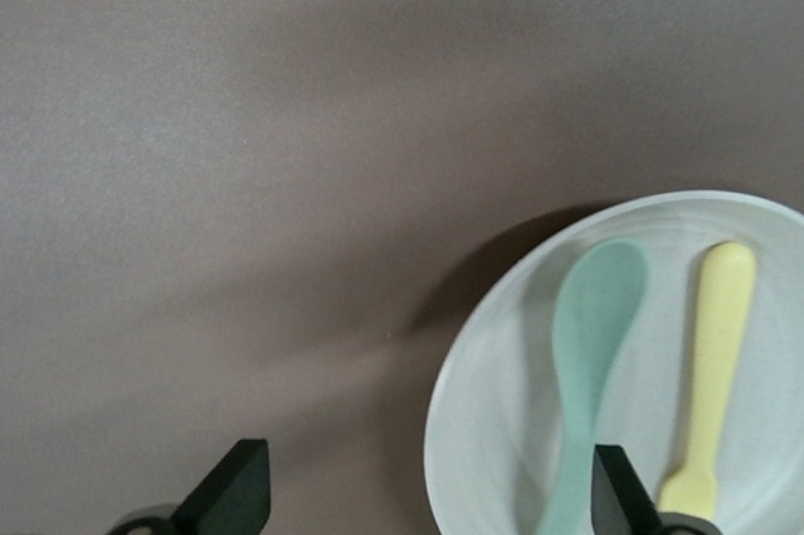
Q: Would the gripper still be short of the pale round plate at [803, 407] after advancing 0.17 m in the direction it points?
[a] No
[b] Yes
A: a
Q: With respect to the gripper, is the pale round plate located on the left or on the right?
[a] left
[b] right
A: b
